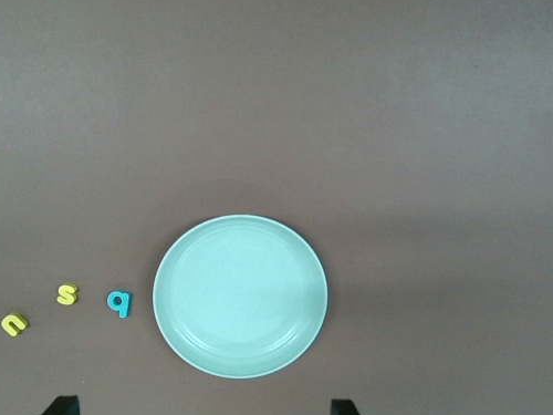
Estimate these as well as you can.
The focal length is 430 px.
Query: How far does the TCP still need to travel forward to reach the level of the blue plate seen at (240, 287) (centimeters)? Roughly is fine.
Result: Approx. 34 centimeters
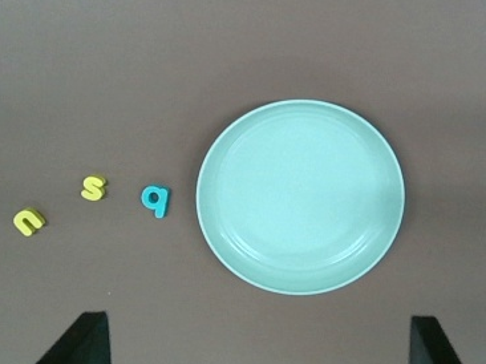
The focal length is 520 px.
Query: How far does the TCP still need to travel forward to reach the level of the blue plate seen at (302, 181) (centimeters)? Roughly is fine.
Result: Approx. 34 centimeters
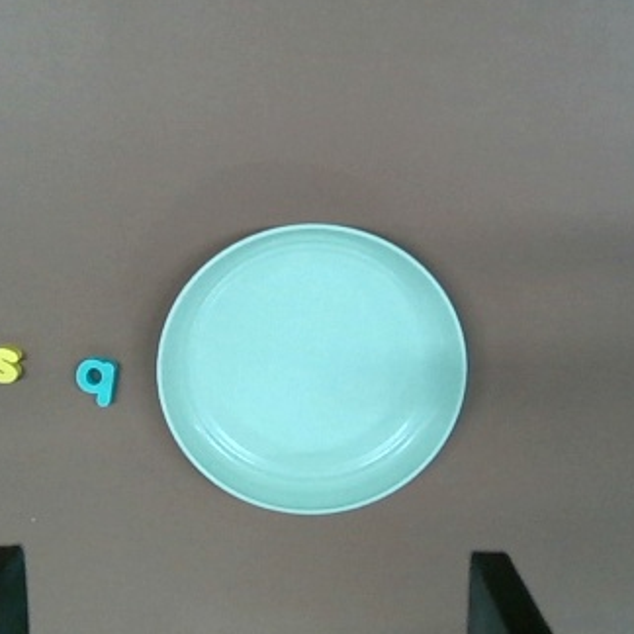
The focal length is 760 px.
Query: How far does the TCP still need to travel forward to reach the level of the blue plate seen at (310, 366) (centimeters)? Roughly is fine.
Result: Approx. 34 centimeters
